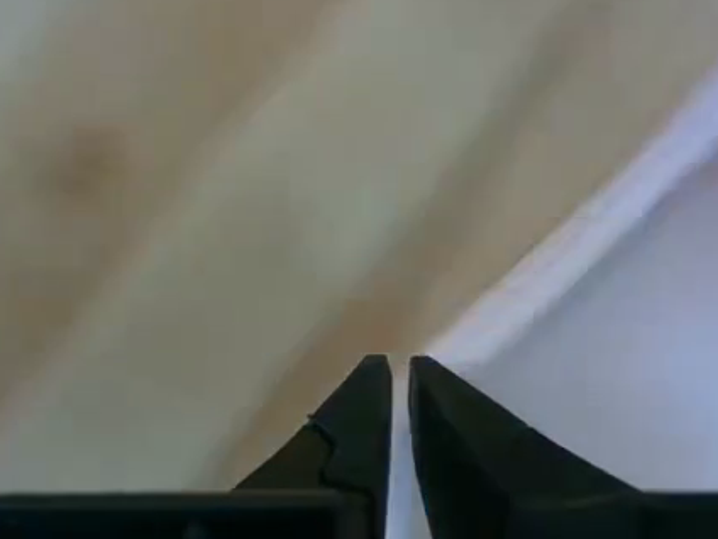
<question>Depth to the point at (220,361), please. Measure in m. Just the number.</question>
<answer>0.121</answer>
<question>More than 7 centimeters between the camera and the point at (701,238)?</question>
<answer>Yes</answer>
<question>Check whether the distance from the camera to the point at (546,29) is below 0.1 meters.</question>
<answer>No</answer>
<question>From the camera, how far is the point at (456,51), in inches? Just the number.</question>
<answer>5.0</answer>
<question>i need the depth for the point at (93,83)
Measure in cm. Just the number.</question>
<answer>11.2</answer>
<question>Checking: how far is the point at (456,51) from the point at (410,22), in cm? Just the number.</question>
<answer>1.2</answer>
